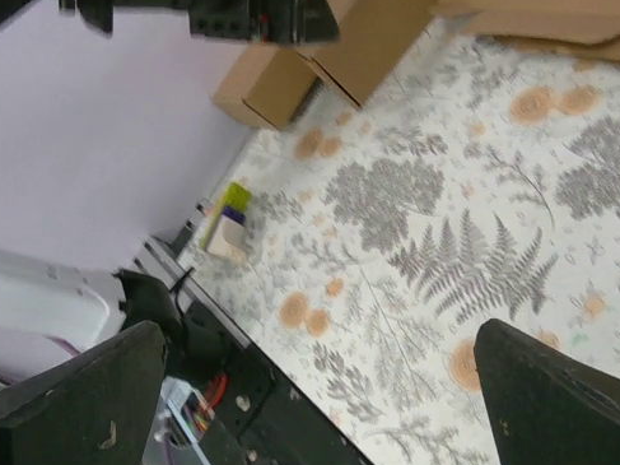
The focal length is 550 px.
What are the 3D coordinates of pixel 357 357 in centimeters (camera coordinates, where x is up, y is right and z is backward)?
(-11.5, 4.4, -49.9)

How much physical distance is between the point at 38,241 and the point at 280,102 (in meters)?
0.397

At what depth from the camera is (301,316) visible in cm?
56.9

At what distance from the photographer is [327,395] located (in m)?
0.502

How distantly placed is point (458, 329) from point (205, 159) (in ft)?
1.796

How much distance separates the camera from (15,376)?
0.822 m

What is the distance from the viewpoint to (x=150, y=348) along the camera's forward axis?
0.449 feet

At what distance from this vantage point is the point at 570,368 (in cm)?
10.1

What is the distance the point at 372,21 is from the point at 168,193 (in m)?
0.417

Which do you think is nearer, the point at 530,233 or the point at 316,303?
the point at 530,233

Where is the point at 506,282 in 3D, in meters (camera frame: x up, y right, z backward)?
(-0.040, 0.157, -0.434)

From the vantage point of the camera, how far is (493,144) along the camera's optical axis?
50.1 centimetres

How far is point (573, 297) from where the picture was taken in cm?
39.3

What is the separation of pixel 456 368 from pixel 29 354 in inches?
26.45

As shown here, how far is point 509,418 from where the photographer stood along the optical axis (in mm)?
120

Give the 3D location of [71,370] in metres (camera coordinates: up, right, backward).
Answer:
(-0.026, -0.045, -0.104)

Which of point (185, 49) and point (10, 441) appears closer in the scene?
point (10, 441)

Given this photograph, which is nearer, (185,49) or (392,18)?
(392,18)

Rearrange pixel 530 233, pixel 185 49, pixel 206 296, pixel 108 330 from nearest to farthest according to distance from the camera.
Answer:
pixel 530 233
pixel 108 330
pixel 206 296
pixel 185 49

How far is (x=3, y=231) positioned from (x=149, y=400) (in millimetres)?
724

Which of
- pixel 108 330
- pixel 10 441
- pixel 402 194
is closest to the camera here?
pixel 10 441

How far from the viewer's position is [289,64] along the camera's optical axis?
0.687 metres

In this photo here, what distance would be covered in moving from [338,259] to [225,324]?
0.168 m
